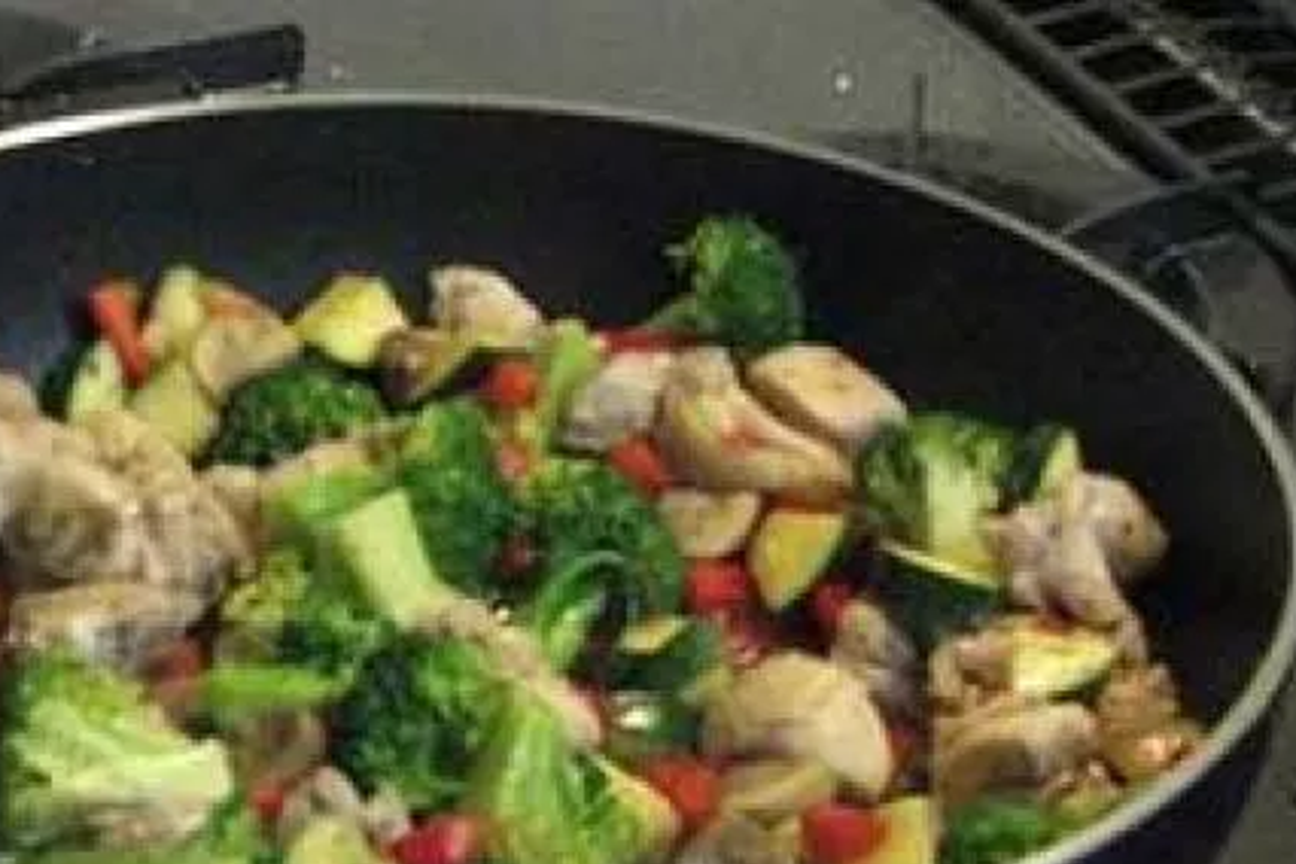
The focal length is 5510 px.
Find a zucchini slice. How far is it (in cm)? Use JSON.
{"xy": [932, 594], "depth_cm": 92.4}
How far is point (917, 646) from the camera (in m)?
0.92
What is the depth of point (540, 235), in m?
1.01
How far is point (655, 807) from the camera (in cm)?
87.1
